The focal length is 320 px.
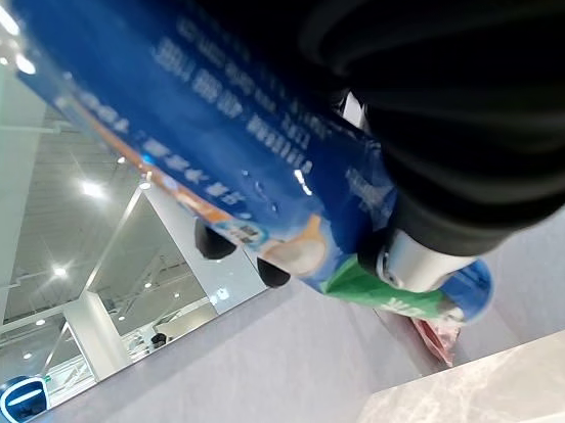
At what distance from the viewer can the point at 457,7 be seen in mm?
43

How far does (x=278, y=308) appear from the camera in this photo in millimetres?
591

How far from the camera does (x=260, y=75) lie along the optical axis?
81 mm

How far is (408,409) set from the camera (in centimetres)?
50.4

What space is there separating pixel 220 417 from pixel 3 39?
0.46 metres

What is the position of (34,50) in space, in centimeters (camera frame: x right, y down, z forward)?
(-5.2, -3.4, 7.0)

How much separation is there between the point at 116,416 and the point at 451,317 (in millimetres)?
380

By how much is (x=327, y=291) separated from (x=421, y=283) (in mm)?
45

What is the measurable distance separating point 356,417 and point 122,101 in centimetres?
61.7

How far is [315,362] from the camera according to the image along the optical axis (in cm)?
55.8

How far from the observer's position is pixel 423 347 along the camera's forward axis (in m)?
0.78

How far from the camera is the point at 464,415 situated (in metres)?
0.40

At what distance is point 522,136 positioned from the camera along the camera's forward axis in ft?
0.16

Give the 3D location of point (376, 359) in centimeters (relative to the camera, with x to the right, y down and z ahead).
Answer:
(20.0, 31.7, 65.1)

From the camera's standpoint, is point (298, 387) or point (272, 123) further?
point (298, 387)

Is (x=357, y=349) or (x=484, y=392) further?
(x=357, y=349)

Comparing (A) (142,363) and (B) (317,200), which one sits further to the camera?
(A) (142,363)

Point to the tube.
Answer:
(219,149)
